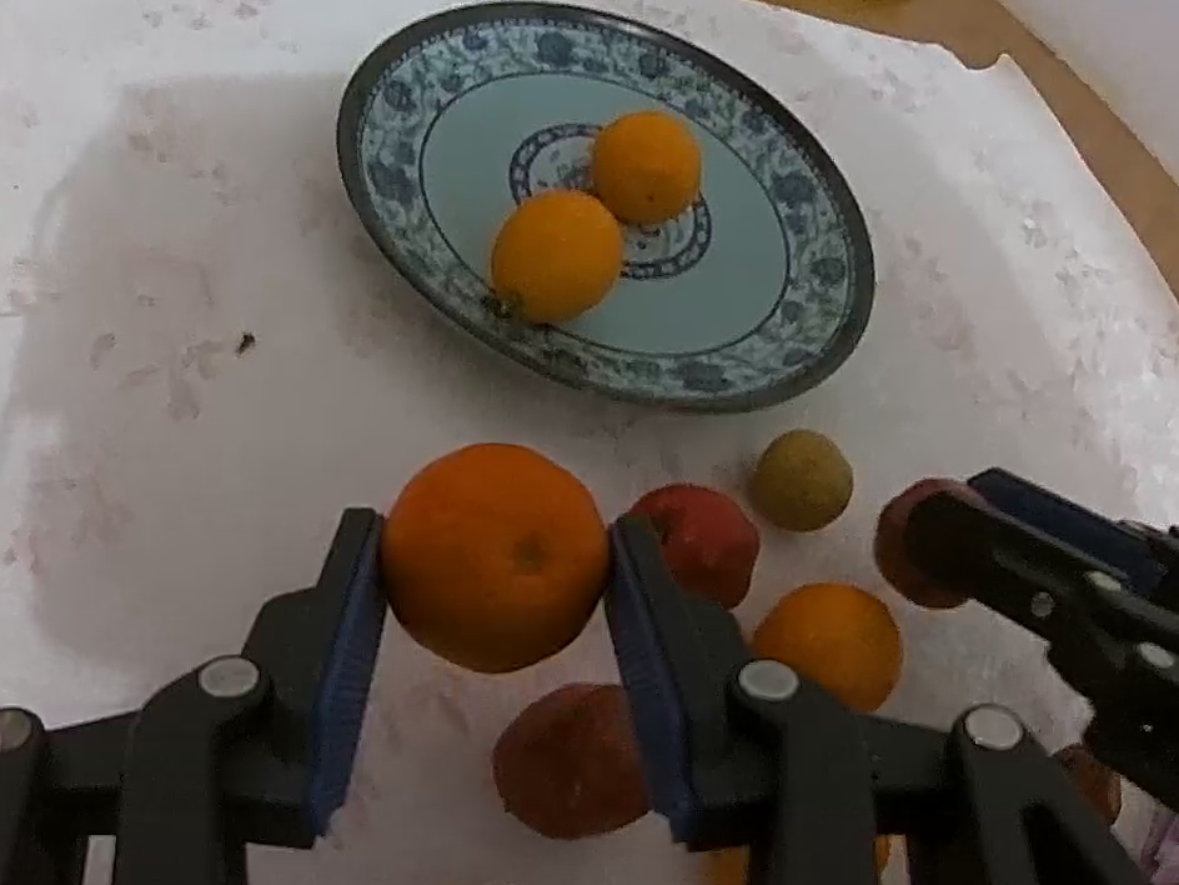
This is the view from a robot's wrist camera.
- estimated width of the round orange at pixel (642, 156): 33 millimetres
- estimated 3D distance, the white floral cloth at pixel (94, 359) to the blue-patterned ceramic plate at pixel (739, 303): 182 millimetres
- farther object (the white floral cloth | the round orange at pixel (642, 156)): the round orange
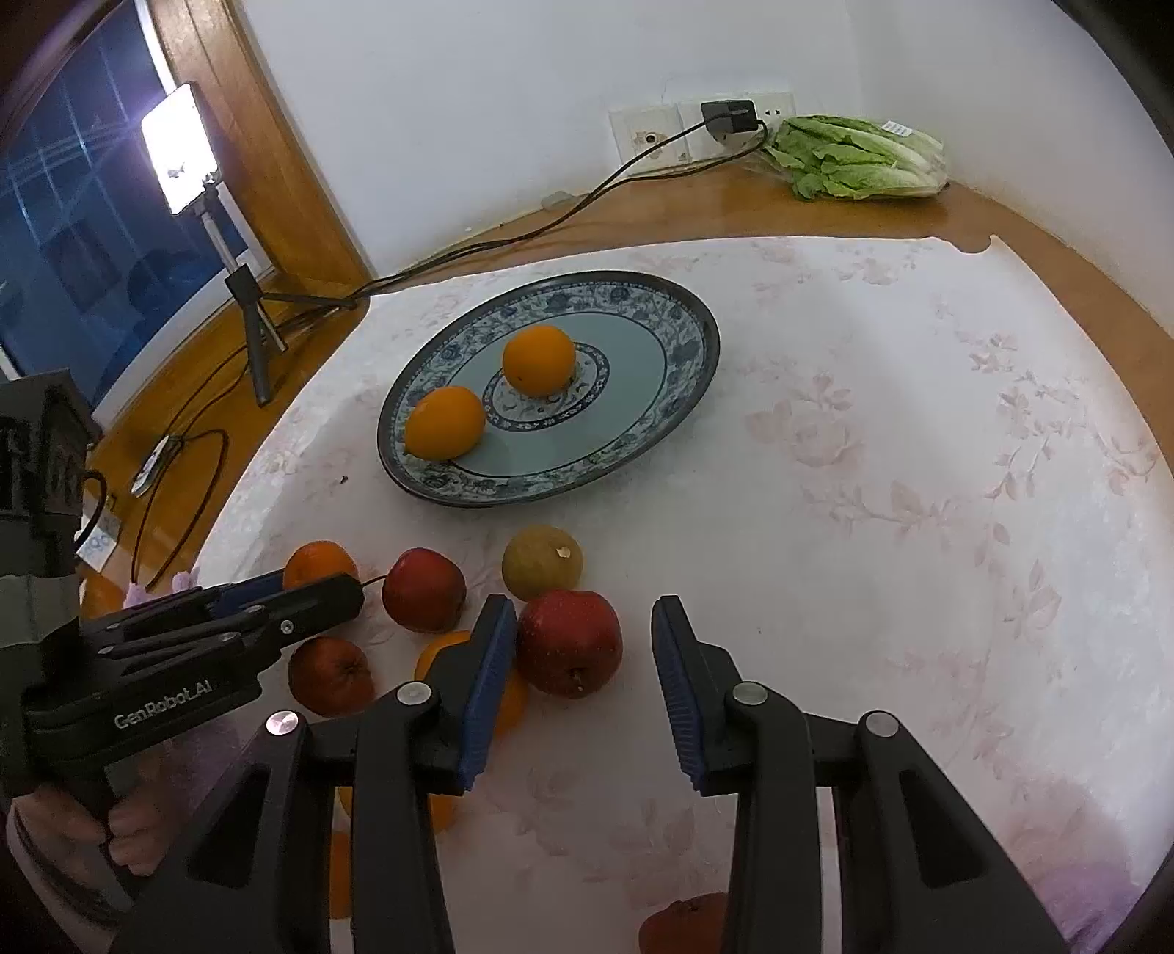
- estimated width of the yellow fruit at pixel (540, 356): 34 millimetres
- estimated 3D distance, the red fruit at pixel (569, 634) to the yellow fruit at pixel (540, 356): 130 millimetres
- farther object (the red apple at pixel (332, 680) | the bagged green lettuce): the bagged green lettuce
